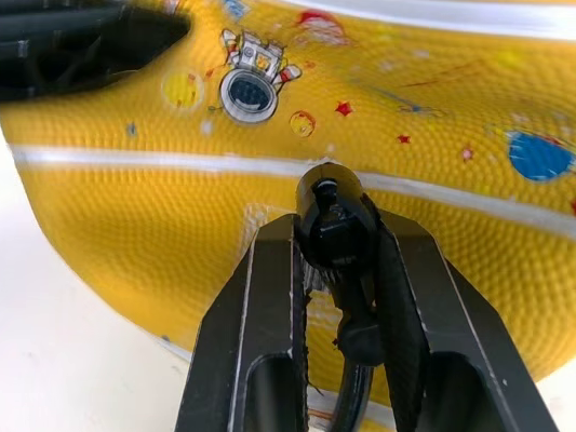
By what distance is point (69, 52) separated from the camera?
105 millimetres

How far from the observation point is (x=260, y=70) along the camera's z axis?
0.378ft

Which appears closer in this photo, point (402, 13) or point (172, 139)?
point (402, 13)

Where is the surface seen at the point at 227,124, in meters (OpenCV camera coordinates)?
(-0.018, -0.027, 0.123)

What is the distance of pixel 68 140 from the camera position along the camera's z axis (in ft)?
0.403

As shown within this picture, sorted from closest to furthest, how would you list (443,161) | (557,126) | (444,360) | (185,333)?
(444,360), (557,126), (443,161), (185,333)

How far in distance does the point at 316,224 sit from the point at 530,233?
48 mm

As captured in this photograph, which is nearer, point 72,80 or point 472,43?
point 472,43

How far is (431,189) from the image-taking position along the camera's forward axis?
0.349 ft

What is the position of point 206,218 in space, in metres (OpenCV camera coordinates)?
(-0.025, 0.001, 0.132)

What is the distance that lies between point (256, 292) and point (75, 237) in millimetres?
81

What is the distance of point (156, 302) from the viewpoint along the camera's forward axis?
0.416 feet

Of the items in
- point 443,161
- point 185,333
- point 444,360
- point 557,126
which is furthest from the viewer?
point 185,333

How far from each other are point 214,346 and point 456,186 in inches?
2.76

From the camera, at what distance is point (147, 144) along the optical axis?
4.93 inches

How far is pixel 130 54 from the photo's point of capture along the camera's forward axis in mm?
113

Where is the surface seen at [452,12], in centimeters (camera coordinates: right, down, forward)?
(2.9, -3.6, 7.2)

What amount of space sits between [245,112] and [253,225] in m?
0.034

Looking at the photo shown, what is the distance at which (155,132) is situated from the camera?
0.124 metres

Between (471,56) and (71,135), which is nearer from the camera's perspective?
(471,56)

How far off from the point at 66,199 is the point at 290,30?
0.081 metres

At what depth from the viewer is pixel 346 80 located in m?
0.107

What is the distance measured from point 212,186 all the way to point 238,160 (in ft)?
0.038
